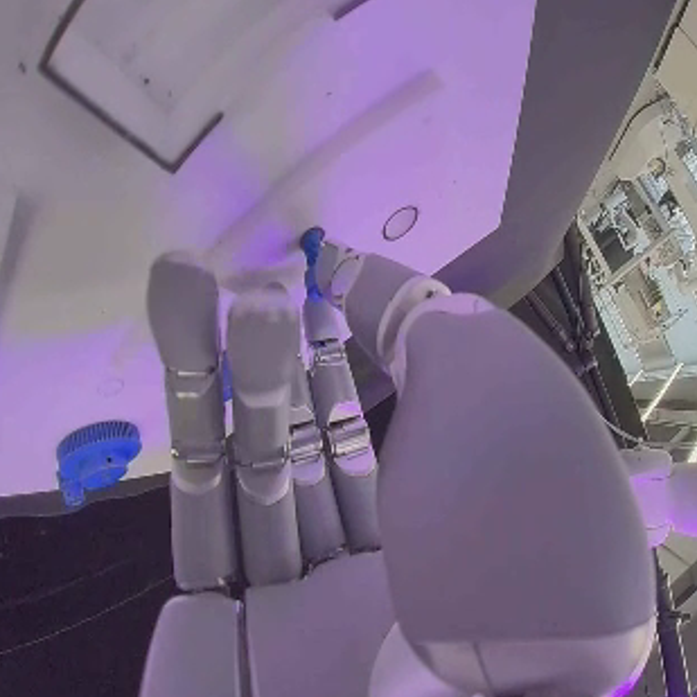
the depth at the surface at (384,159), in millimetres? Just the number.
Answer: 123
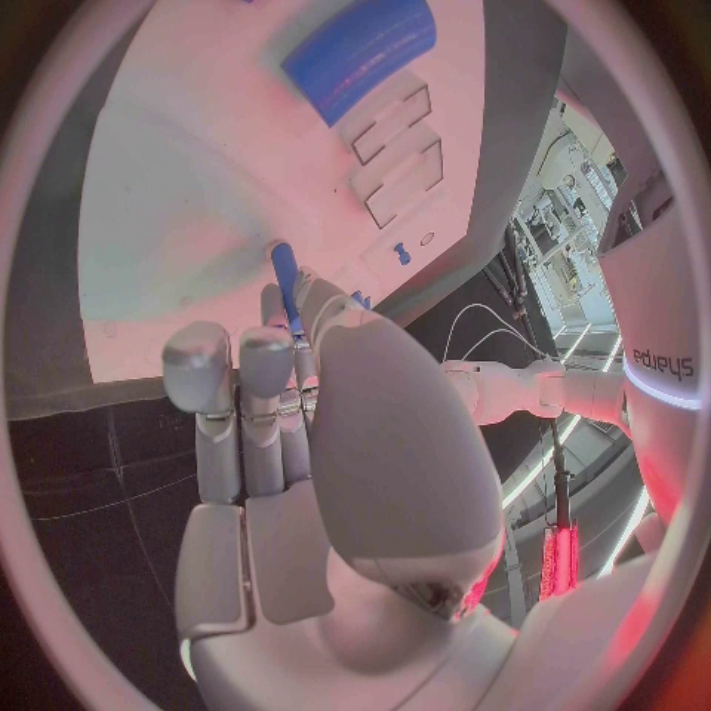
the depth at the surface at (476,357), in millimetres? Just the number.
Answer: 663
